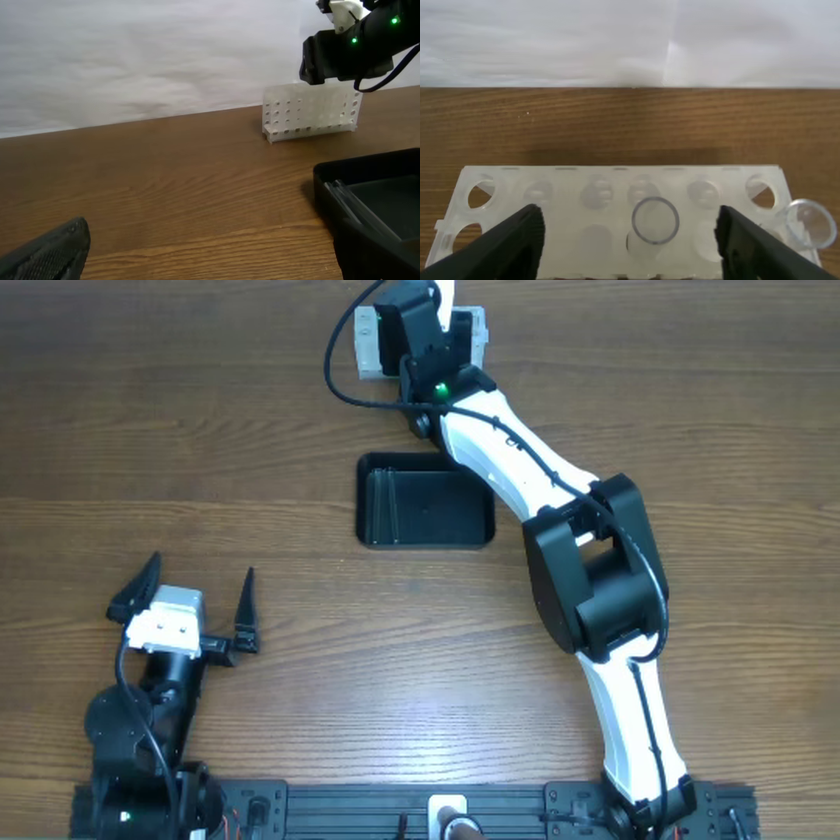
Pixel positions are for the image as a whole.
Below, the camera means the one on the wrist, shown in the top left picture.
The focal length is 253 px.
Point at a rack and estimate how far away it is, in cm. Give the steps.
Location: (311, 113)
Opposite edges: (262, 116), (361, 101)
Size in the image = √((361 - 262)² + (116 - 101)²) = 100 px
Physical size ≈ 18.5 cm
Depth = focal length · physical size / size in the image = 253 · 18.5 / 100 = 46.8 cm
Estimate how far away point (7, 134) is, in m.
0.594
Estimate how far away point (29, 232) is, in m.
0.332
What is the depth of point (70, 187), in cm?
40.9
